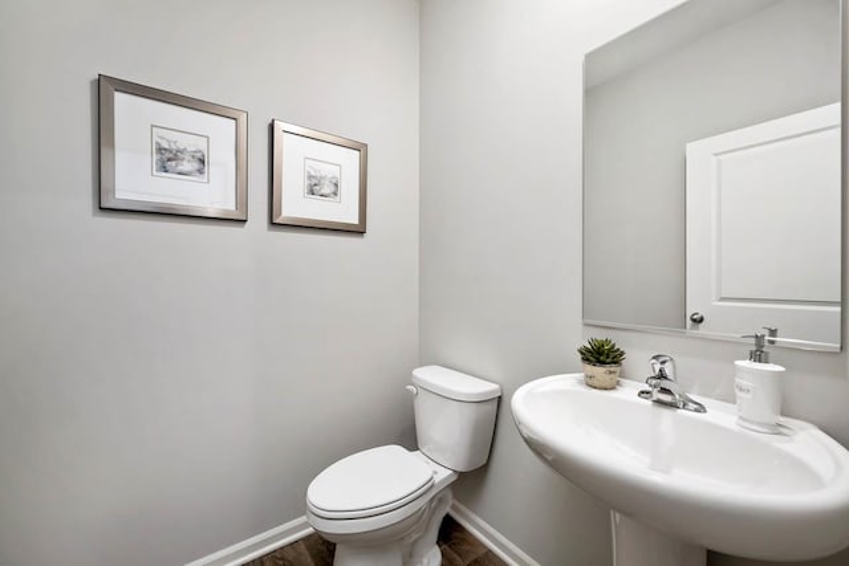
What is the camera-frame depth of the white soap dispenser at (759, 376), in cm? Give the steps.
Opposite edges: (759, 332), (759, 431)
True size across the view ≈ 20.6 cm
Size in the image = 431 - 332 = 99 px
Focal length ≈ 350 px
Distance from the camera = focal length × true size / size in the image = 350 × 20.6 / 99 = 72.8 cm
